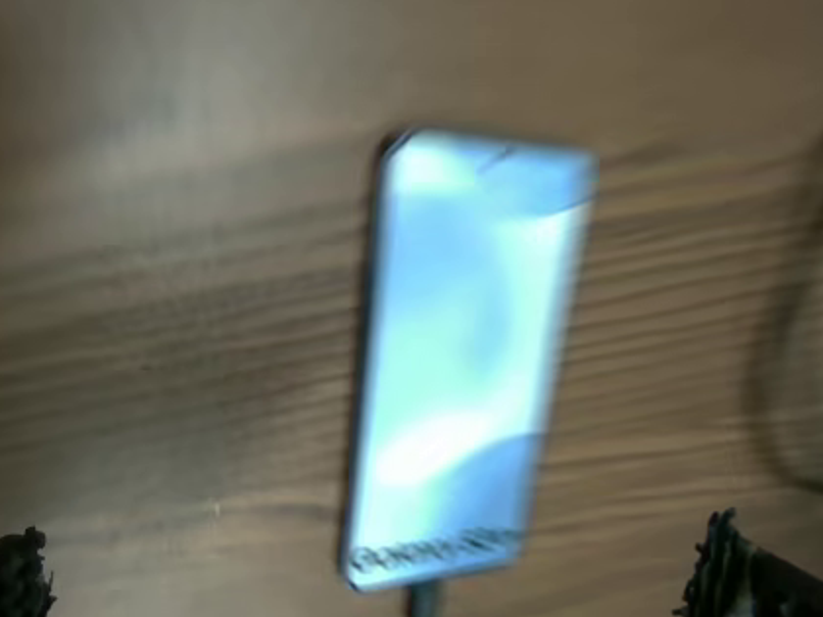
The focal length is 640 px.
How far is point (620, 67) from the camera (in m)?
0.21
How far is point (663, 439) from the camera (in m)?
0.28
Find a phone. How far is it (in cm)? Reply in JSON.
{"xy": [481, 198], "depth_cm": 19.8}
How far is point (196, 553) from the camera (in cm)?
20.3
